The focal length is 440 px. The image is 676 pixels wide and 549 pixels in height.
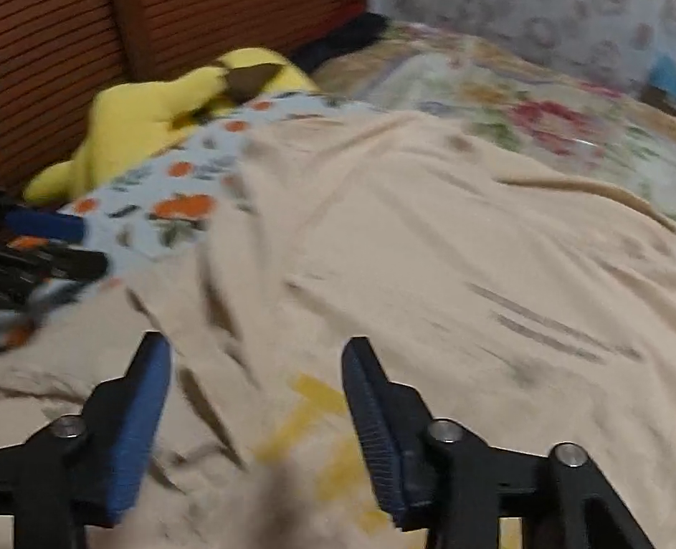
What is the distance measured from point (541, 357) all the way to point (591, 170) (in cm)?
77.4

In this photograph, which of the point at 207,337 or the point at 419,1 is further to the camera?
the point at 419,1

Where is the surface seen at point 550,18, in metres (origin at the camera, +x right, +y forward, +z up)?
(0.973, 1.522, 1.040)

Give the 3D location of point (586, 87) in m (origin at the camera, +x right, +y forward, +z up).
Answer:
(0.745, 1.058, 0.500)

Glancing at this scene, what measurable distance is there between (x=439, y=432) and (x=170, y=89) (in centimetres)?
55.4

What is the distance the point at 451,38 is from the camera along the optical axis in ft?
3.85

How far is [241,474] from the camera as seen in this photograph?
177 millimetres

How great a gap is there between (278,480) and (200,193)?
8.29 inches

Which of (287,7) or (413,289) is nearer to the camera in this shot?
(413,289)

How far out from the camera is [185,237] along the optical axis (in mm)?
275

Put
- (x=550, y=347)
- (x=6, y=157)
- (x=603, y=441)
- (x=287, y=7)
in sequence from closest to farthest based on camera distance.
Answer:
1. (x=603, y=441)
2. (x=550, y=347)
3. (x=6, y=157)
4. (x=287, y=7)

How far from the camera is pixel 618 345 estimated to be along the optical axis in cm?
21.1

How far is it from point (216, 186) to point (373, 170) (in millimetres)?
117

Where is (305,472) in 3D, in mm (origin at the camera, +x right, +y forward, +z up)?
(-11, 179, -86)

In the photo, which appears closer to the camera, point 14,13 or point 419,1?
point 14,13

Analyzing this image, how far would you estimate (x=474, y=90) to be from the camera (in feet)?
3.38

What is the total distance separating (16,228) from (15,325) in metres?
0.06

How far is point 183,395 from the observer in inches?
7.97

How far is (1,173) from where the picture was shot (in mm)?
607

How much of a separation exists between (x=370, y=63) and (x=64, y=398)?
1030mm

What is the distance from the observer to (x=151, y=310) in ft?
0.75

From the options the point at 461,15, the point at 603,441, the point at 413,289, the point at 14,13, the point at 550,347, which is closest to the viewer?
the point at 603,441

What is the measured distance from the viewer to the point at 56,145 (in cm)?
67.8
